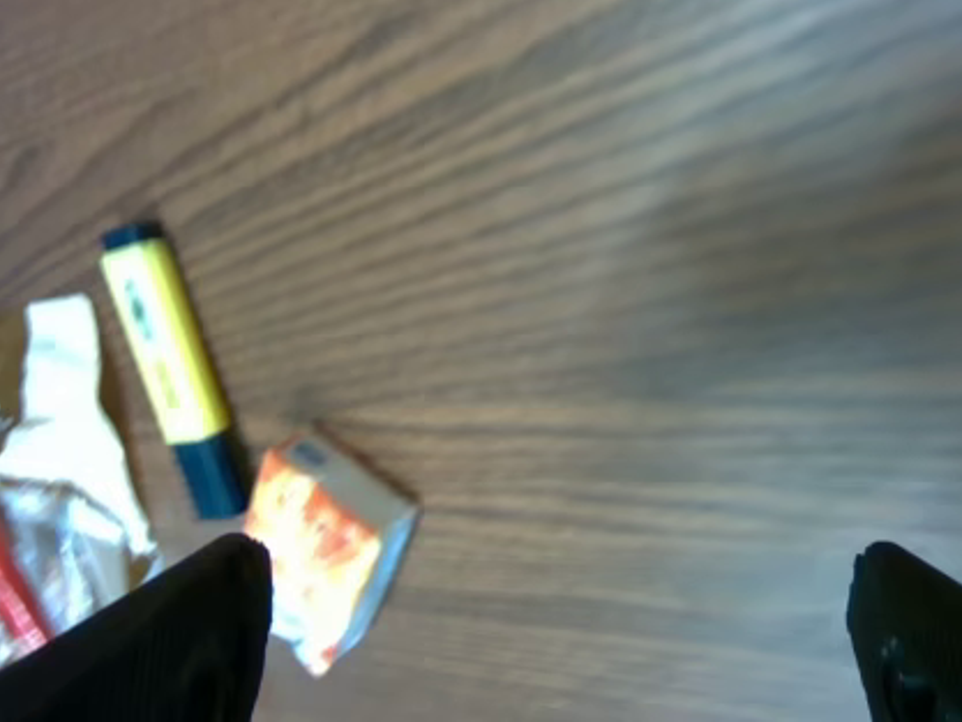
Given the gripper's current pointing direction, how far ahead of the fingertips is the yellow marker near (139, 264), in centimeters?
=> About 17.5 centimeters along the axis.
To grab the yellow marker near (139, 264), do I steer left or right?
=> I'd say left.
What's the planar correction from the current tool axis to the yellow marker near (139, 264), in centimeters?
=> It's 15.3 centimeters left and 2.6 centimeters down.
